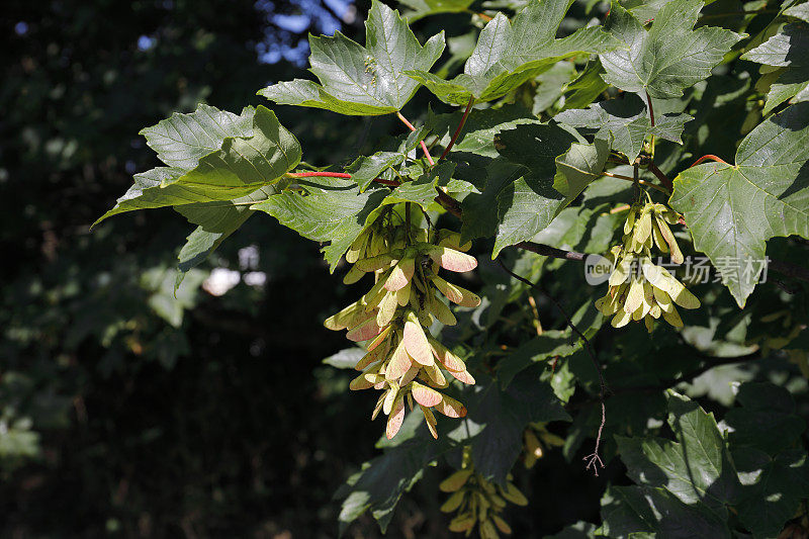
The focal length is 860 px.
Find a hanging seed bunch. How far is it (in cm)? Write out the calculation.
Position in the image: (406, 319)
Opposite edges: (395, 434), (401, 226)
Span in pixels = sqrt((401 - 395)^2 + (434 - 226)^2) = 208 px
Physical span ≈ 12.2 cm
Distance = focal length * physical span / span in pixels = 860 * 12.2 / 208 = 50.4 cm
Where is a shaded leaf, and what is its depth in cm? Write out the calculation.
Position in the image: (625, 123)
Opposite edges: (554, 116), (682, 129)
Span in pixels = sqrt((682 - 554)^2 + (129 - 116)^2) = 129 px
Physical span ≈ 7.7 cm
Distance = focal length * physical span / span in pixels = 860 * 7.7 / 129 = 51.3 cm
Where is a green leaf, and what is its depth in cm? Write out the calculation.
Position in the image: (217, 171)
Opposite edges: (94, 223), (296, 141)
Span in pixels = sqrt((296 - 94)^2 + (223 - 141)^2) = 218 px
Physical span ≈ 12.4 cm
Distance = focal length * physical span / span in pixels = 860 * 12.4 / 218 = 48.9 cm
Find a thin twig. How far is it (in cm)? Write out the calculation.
Position in the image: (593, 357)
Opposite edges: (498, 258), (603, 466)
Span in pixels = sqrt((603 - 498)^2 + (466 - 258)^2) = 233 px
Physical span ≈ 15.7 cm
Distance = focal length * physical span / span in pixels = 860 * 15.7 / 233 = 57.9 cm
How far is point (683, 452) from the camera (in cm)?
63.7
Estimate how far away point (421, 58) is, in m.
0.553
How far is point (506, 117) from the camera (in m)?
0.535
